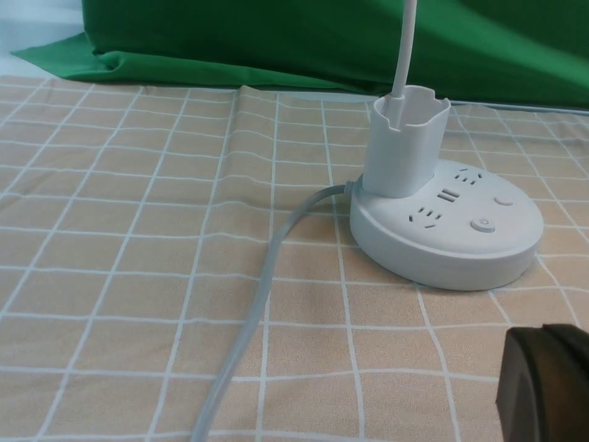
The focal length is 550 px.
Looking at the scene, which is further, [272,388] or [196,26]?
[196,26]

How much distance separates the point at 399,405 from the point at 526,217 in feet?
0.564

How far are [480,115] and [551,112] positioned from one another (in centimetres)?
8.8

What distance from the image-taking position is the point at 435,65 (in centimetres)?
58.8

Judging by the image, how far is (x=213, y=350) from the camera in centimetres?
30.0

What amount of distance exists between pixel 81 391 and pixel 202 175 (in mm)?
211

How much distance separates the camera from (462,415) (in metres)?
0.271

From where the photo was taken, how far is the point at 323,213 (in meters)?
0.413

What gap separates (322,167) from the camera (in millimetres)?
468

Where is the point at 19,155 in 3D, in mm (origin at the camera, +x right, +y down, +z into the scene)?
(-216, -51, 456)

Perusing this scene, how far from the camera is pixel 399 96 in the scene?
1.123 feet

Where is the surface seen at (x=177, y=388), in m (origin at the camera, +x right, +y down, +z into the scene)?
(-0.058, 0.083, 0.279)

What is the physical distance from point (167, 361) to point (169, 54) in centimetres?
39.7

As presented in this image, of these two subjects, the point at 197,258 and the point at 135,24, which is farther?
the point at 135,24

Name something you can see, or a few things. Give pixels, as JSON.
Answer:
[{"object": "grey cord", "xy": [260, 296]}]

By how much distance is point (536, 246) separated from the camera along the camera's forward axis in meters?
0.358

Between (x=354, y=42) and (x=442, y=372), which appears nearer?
(x=442, y=372)

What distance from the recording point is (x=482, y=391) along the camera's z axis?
0.284 metres
